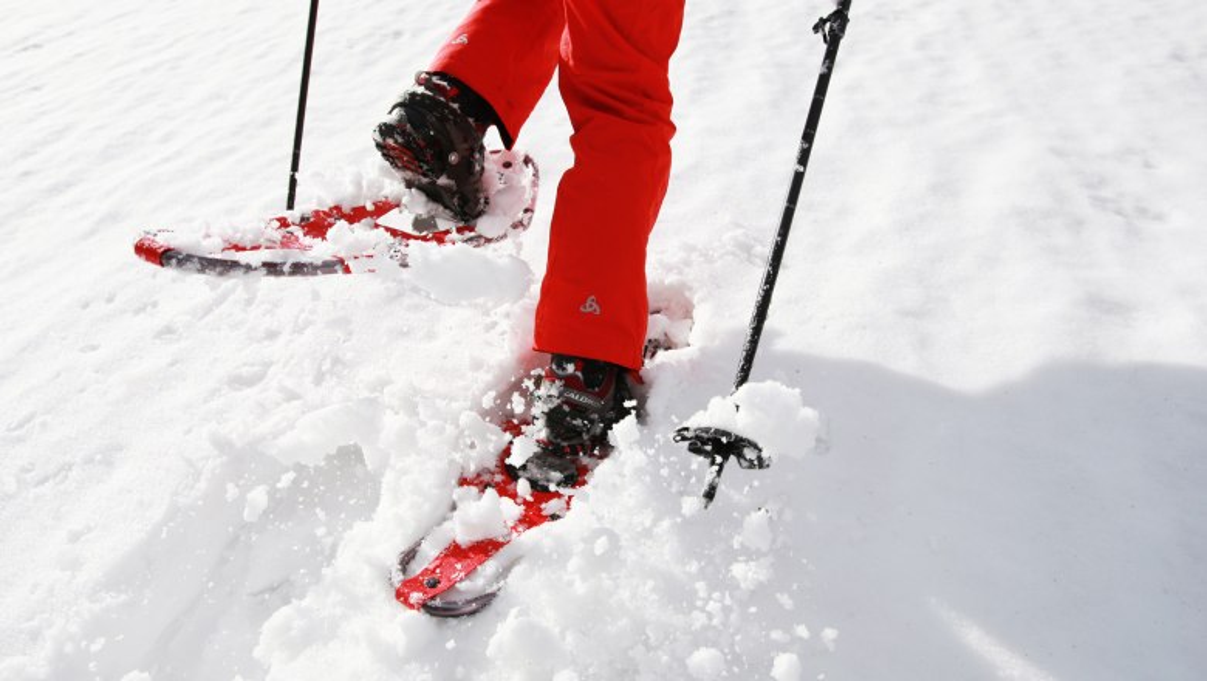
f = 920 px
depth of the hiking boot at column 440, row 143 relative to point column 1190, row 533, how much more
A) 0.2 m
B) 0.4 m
B)
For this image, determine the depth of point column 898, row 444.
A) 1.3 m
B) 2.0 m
A)
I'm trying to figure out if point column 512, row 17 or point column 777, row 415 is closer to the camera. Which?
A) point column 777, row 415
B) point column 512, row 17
A)
